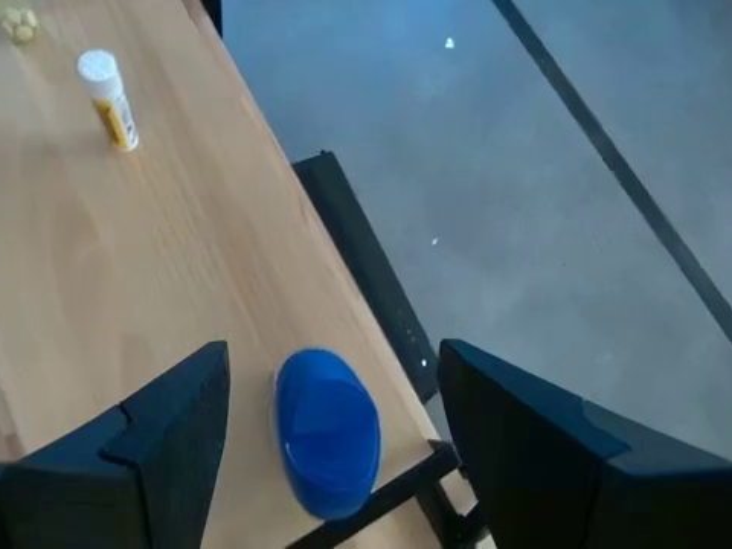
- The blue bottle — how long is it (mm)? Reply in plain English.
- A ruler laid along the blue bottle would read about 70 millimeters.
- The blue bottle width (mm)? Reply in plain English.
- The width of the blue bottle is 41 millimeters.
